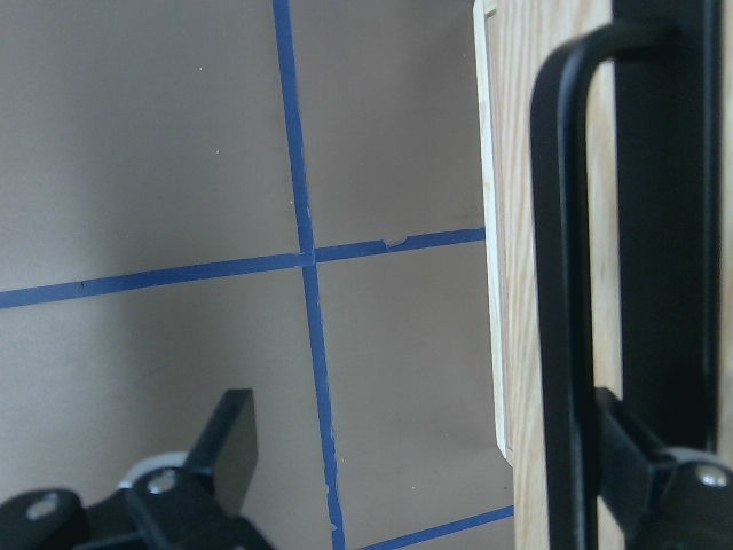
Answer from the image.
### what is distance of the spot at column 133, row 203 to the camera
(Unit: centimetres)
32.7

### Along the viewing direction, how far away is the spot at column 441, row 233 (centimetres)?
38.6

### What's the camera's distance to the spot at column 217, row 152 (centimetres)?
33.5

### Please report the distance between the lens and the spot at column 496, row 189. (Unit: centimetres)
37.0

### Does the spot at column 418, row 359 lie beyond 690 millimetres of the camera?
no

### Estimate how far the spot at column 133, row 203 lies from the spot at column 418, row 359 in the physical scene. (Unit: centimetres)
22.2

